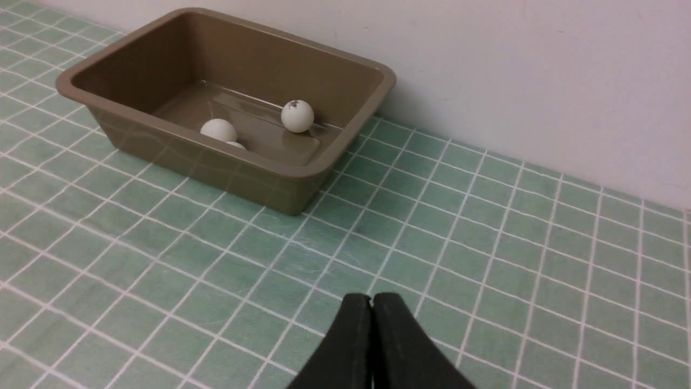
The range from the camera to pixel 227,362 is 40 centimetres.
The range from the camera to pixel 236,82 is 66 centimetres.
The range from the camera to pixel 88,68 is 51 centimetres.
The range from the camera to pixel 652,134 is 54 centimetres.
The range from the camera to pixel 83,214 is 50 centimetres.
